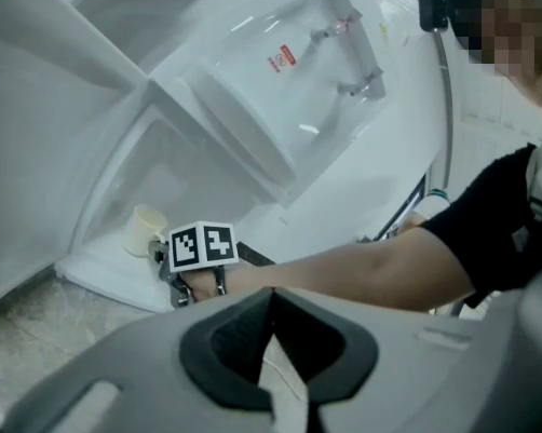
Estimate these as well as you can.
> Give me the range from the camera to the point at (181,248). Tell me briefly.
About 23 cm from the camera.
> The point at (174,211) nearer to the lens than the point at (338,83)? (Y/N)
N
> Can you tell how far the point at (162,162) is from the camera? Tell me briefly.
23 cm or so.
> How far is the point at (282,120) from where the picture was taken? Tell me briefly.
Maybe 23 cm.
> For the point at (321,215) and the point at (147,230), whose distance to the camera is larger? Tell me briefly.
The point at (321,215), I'd say.
